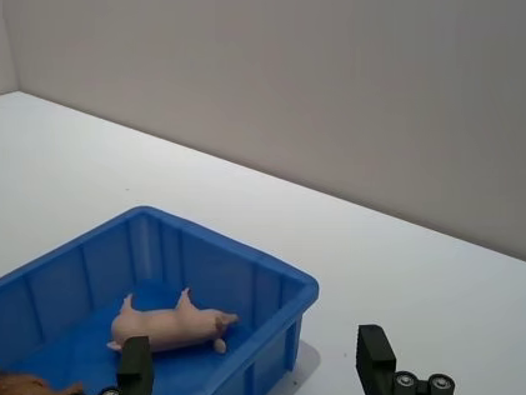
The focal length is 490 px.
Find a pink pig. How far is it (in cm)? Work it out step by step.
Position in the image: (185, 325)
Endpoints: (116, 318), (234, 321)
Apparent size = √((234 - 116)² + (321 - 318)²) = 118 px
True size ≈ 8.8 cm
Depth = focal length × true size / apparent size = 490 × 8.8 / 118 = 36.5 cm
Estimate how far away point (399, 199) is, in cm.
54.2
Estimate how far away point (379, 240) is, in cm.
50.6
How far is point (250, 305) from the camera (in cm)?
37.8
